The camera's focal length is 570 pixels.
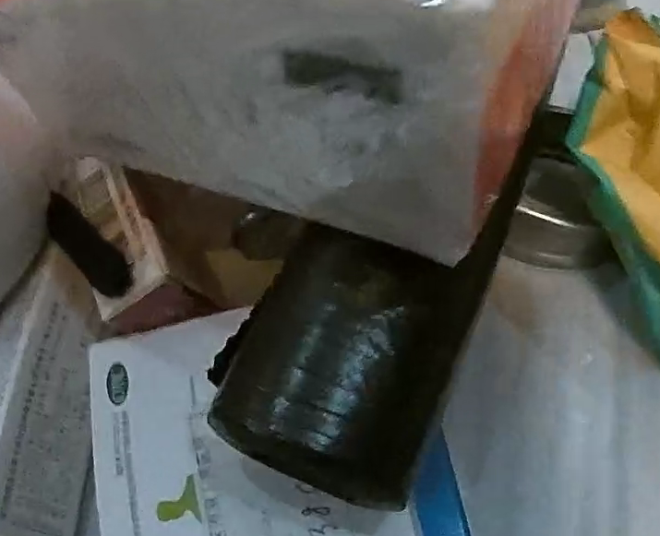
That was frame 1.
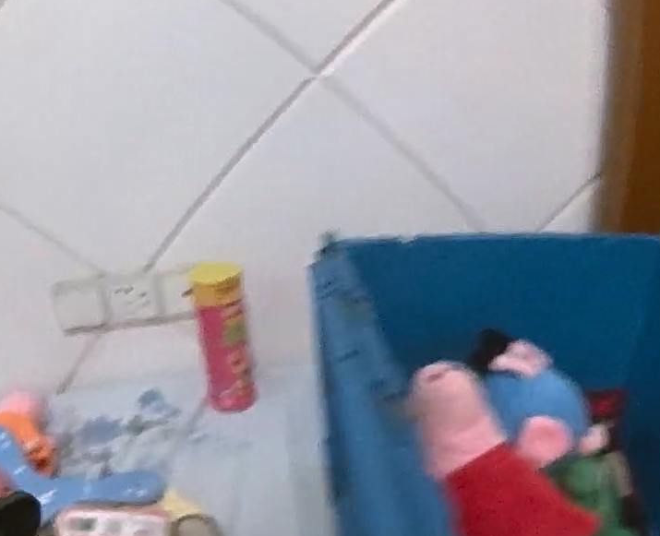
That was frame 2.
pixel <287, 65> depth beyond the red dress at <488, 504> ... 38 cm.
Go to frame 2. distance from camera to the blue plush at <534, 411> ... 43 cm.
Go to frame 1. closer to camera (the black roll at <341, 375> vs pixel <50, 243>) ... The black roll at <341, 375>.
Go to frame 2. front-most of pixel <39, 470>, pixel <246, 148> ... Pixel <39, 470>.
